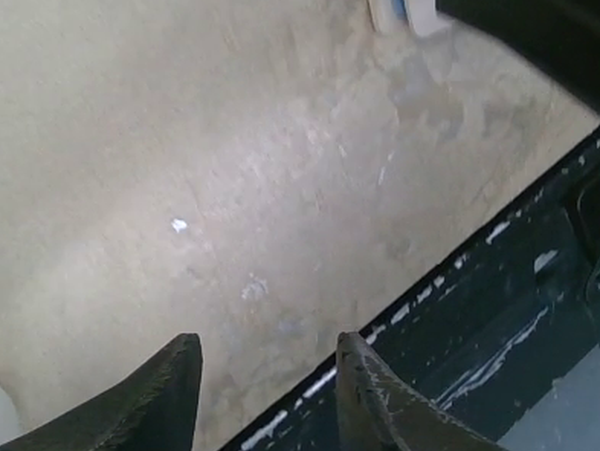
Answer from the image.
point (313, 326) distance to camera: 10.9 inches
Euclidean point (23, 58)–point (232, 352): 5.6 inches
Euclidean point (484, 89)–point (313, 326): 5.6 inches
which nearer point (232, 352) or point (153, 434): Point (153, 434)
